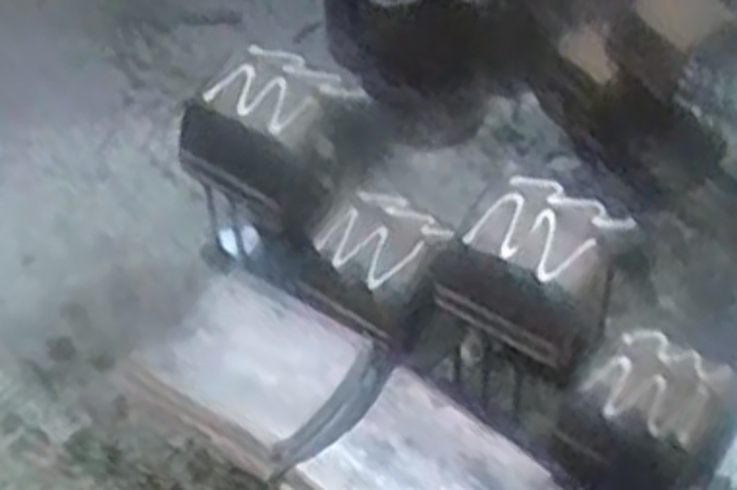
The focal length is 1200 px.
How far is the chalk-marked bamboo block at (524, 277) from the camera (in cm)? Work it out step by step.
Edge pixels: (457, 230), (604, 318)
Physical span ≈ 7.1 cm
Span in the image = √((604 − 457)² + (318 − 230)²) = 171 px
Distance from the camera = focal length × physical span ÷ span in the image = 1200 × 7.1 ÷ 171 = 49.8 cm
